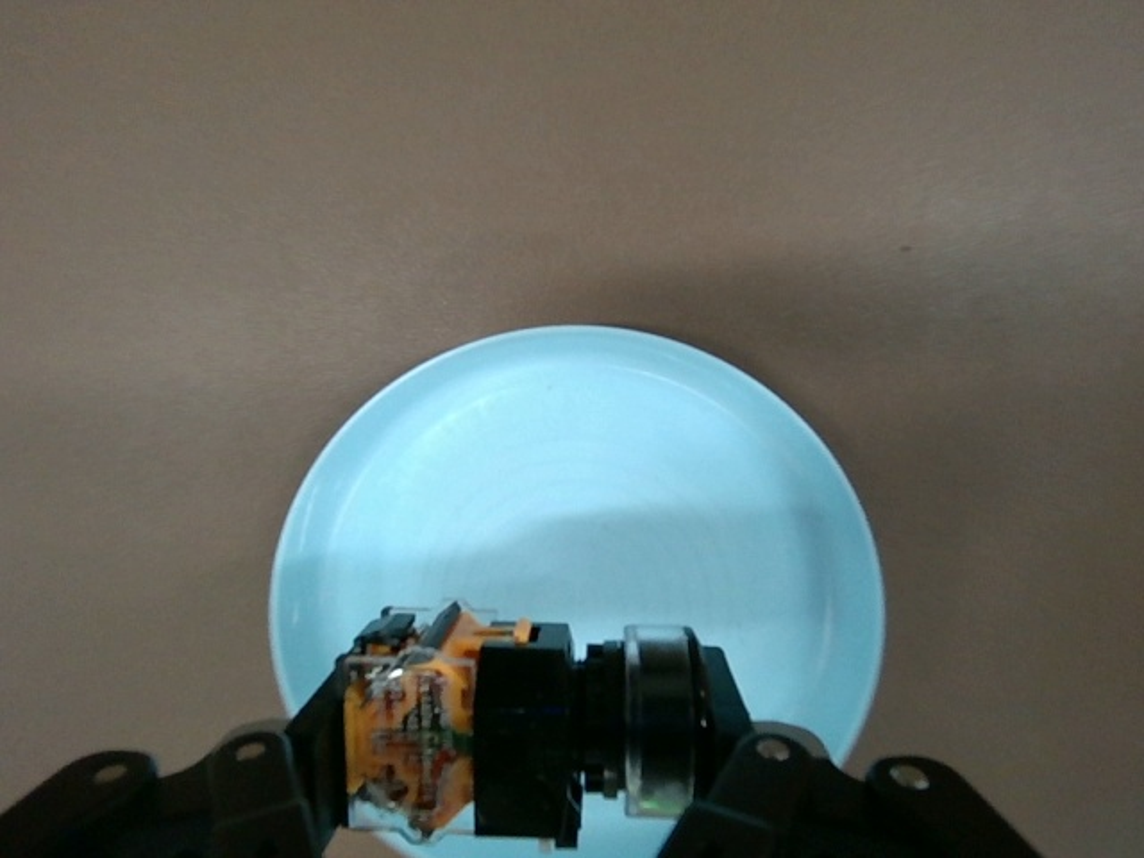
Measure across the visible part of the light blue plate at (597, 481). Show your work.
Physical span ≈ 17.4 cm
Edges: (292, 506), (875, 556)
Span in the image = sqrt((875 - 292)^2 + (556 - 506)^2) = 585 px
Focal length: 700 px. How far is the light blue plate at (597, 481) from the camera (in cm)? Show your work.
Distance = focal length * physical span / span in the image = 700 * 17.4 / 585 = 20.8 cm
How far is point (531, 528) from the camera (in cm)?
21.5
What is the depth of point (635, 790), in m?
0.12
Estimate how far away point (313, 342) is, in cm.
21.5
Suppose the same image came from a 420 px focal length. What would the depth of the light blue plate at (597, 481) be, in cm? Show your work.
Distance = focal length * physical span / span in the image = 420 * 17.4 / 585 = 12.5 cm
